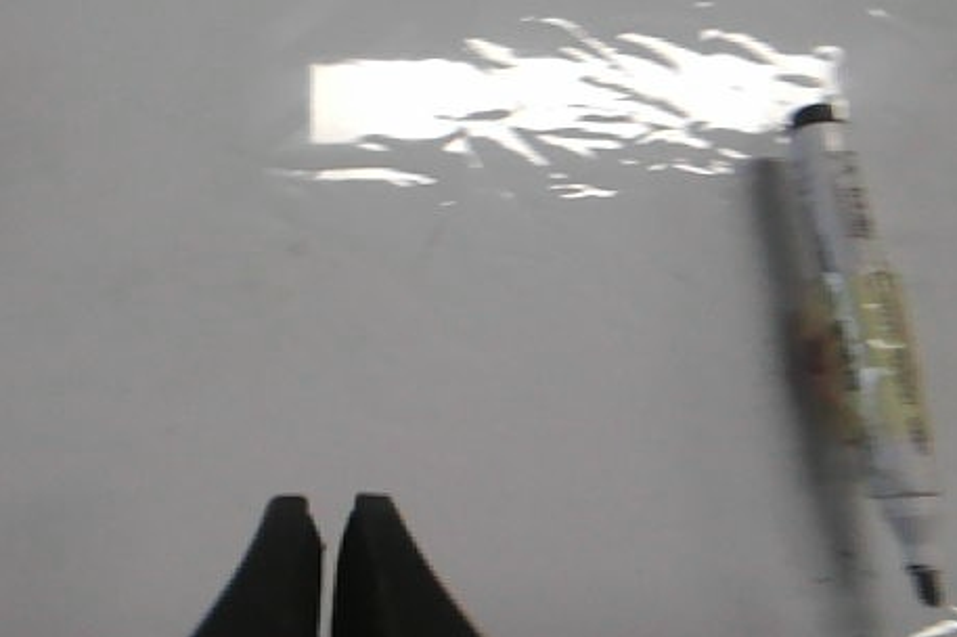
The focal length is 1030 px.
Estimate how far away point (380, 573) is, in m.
0.093
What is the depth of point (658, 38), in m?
0.291
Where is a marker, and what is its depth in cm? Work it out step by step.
Location: (865, 306)
Opposite edges: (816, 106), (936, 605)
Size in pixels = sqrt((936 - 816)^2 + (605 - 106)^2) = 513 px
Actual size ≈ 13.0 cm
Depth = focal length * actual size / size in pixels = 1030 * 13.0 / 513 = 26.1 cm
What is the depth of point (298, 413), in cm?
25.7
